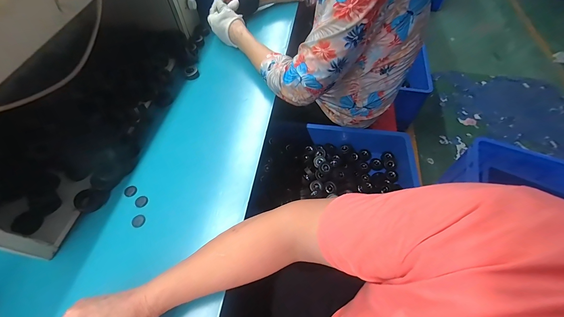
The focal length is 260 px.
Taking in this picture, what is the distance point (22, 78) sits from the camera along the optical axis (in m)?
0.574

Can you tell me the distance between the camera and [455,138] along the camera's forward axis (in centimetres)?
160.1

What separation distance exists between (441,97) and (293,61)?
1.787m

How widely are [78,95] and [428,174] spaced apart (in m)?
1.595

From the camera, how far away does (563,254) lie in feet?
0.506

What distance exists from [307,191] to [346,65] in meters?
0.324

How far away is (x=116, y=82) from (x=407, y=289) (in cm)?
62.5

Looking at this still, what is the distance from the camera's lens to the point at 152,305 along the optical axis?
305 mm

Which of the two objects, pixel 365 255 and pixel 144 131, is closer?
pixel 365 255

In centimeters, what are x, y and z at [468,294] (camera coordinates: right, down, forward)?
(13.2, 9.6, 18.1)

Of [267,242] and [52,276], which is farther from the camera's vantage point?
[52,276]

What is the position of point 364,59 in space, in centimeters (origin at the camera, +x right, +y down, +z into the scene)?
(19.5, -23.4, 60.5)

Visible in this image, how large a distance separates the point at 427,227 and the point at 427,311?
6.5cm

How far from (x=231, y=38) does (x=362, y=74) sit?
13.62 inches

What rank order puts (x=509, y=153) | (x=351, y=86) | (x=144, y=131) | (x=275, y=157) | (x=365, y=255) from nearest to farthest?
(x=365, y=255)
(x=144, y=131)
(x=351, y=86)
(x=275, y=157)
(x=509, y=153)

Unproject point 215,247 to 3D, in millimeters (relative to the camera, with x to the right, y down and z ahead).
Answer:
(-87, 116, 334)

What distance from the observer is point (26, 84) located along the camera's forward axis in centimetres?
58.4

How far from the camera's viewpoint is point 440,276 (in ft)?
0.652

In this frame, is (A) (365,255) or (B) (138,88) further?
(B) (138,88)

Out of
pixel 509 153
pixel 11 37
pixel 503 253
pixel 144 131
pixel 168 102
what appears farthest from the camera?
pixel 509 153

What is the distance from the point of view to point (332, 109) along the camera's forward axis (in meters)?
0.763

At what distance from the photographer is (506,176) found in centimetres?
105.4

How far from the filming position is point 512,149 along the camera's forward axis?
1.106 metres
